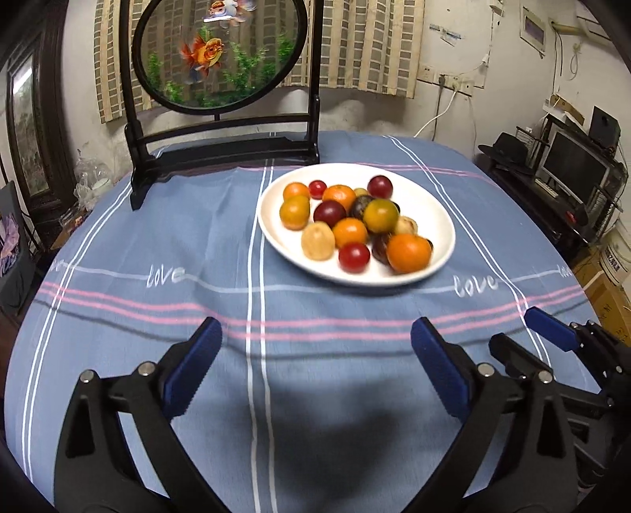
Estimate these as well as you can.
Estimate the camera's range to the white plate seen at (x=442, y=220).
0.30 metres

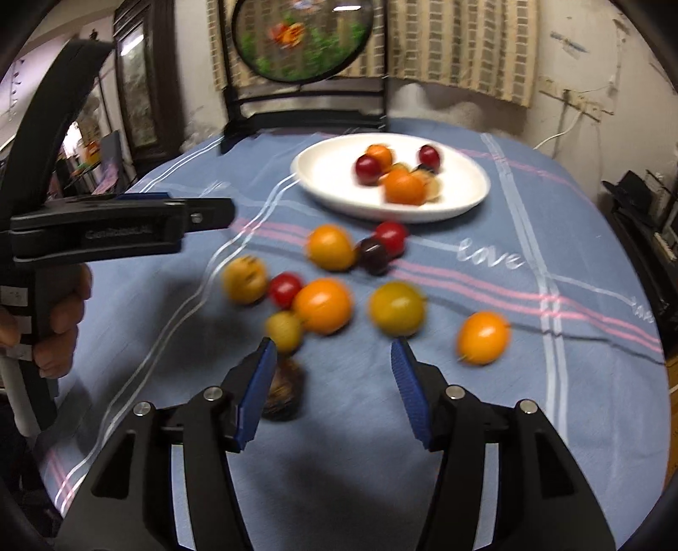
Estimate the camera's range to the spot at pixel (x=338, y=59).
0.36 metres

